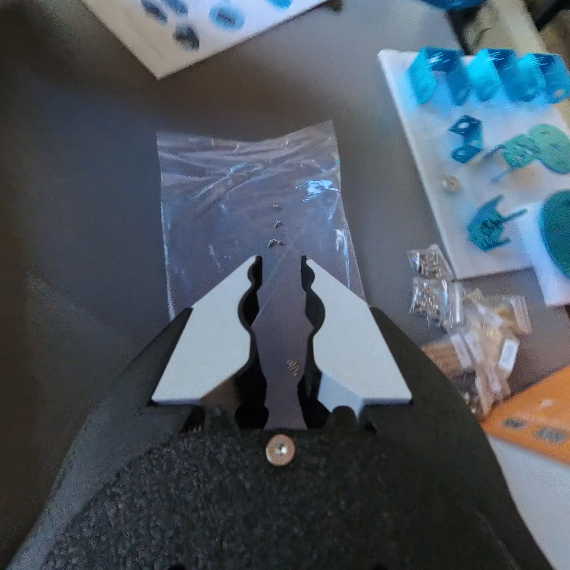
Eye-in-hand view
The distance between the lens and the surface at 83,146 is 8 inches.
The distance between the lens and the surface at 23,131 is 8 inches.
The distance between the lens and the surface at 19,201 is 8 inches.
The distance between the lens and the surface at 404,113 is 12 inches.
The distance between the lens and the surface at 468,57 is 14 inches.
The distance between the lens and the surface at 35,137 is 8 inches.
